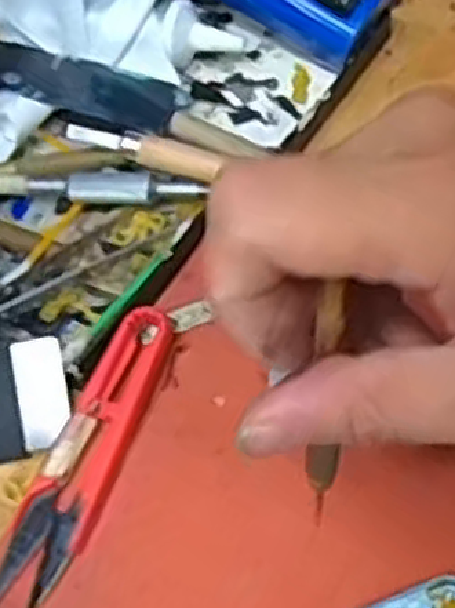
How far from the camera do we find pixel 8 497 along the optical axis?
1.095 feet

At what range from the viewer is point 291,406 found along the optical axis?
0.773ft

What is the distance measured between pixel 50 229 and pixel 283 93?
10.9 centimetres

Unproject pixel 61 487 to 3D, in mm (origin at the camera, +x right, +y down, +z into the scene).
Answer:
(-51, 57, 326)

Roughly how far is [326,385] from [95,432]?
120 millimetres

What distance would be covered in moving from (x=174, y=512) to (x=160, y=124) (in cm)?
15.3

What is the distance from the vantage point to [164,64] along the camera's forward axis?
1.335 feet

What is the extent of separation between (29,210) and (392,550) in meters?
0.189

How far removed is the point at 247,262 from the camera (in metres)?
0.205

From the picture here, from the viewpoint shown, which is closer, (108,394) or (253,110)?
(108,394)

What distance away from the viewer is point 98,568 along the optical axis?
1.027 ft

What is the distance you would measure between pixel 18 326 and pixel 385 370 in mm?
169

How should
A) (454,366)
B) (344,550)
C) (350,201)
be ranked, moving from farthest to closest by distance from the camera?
(344,550) > (454,366) > (350,201)

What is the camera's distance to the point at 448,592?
0.937 feet

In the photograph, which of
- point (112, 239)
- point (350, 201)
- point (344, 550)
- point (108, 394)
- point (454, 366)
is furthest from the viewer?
point (112, 239)

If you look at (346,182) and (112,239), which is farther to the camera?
(112,239)

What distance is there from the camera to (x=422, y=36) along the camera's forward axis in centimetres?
42.0

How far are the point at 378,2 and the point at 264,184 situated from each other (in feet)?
0.707

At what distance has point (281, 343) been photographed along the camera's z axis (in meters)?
0.220

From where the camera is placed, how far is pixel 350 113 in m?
0.404

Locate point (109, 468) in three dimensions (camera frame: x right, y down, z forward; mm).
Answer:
(-37, 51, 326)

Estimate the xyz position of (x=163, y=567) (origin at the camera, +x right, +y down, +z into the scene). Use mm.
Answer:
(-19, 78, 312)

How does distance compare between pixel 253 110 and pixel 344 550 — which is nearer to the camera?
pixel 344 550
